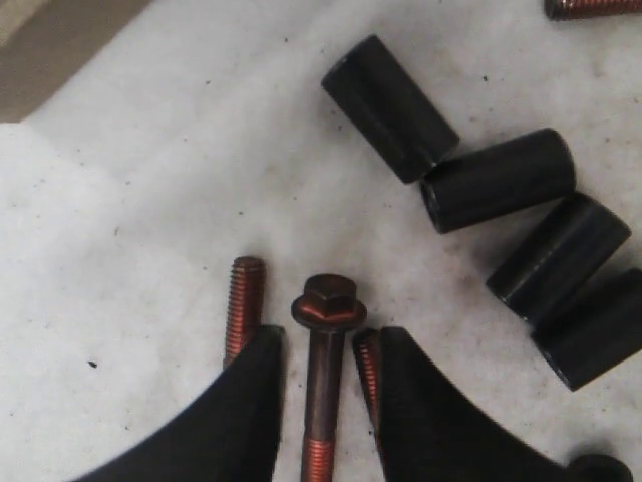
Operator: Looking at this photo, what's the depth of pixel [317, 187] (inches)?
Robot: 5.3
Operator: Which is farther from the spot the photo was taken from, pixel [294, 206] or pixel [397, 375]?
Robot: pixel [294, 206]
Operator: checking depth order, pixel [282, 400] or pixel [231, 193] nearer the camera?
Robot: pixel [282, 400]
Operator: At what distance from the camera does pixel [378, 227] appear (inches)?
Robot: 5.4
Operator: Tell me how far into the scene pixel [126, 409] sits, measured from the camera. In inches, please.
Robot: 5.9
